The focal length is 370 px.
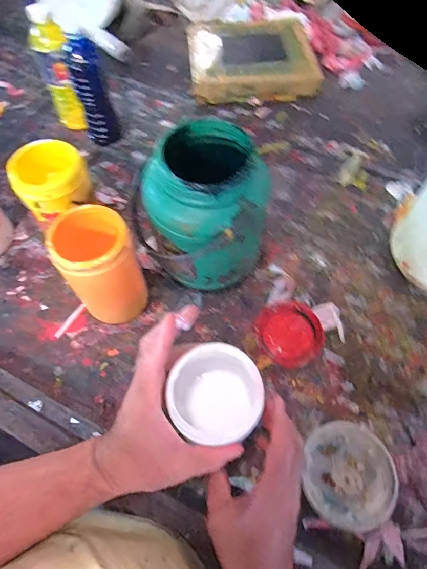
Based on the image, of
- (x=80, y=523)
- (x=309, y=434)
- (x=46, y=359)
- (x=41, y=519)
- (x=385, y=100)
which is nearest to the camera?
(x=41, y=519)

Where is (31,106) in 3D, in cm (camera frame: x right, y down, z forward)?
(-38.8, -38.1, 79.6)

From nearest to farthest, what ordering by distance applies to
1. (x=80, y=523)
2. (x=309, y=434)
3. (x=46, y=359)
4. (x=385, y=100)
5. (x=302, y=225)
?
(x=80, y=523) < (x=309, y=434) < (x=46, y=359) < (x=302, y=225) < (x=385, y=100)

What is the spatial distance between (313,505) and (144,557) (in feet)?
0.679

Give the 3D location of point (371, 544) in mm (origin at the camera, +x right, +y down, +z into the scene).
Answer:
(179, 294, 420)

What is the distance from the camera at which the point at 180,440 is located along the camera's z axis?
13.50 inches

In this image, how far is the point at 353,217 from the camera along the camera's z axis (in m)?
0.645

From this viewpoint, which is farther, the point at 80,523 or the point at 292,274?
the point at 292,274

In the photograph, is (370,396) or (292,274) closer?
(370,396)

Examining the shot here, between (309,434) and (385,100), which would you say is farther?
(385,100)

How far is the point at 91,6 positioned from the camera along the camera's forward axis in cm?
82.6

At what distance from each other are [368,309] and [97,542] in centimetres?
45.5

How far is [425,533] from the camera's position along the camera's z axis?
1.411 ft

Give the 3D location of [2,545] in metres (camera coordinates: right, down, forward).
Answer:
(-0.180, 0.222, 0.317)

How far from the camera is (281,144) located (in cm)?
72.3

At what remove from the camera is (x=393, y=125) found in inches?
29.45

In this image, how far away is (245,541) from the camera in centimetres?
33.8

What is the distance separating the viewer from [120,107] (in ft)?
2.480

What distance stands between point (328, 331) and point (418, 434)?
17.1 cm

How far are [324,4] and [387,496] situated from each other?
997mm

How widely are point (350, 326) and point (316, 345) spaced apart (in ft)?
0.211

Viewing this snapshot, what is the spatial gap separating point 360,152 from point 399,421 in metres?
0.489

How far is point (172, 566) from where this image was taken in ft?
1.150
